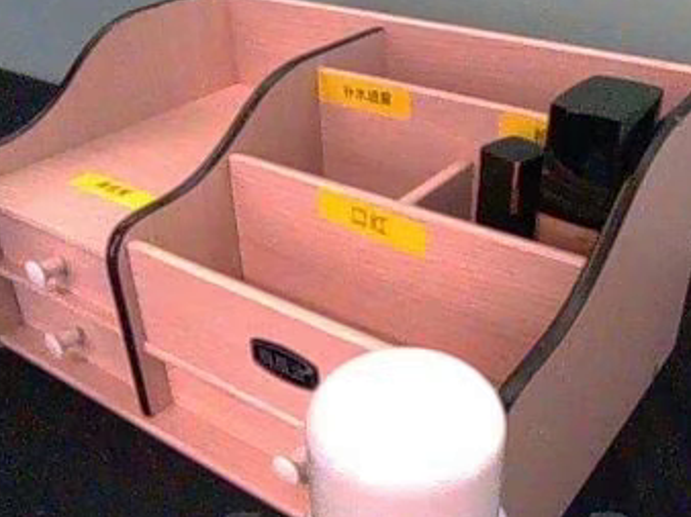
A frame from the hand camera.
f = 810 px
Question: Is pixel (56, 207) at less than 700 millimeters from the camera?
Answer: Yes

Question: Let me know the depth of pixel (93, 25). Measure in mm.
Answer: 697 millimeters

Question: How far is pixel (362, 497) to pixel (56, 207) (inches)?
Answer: 10.3 inches

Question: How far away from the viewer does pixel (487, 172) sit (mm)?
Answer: 291 millimeters

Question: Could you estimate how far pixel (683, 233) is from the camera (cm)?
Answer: 32.2 centimeters

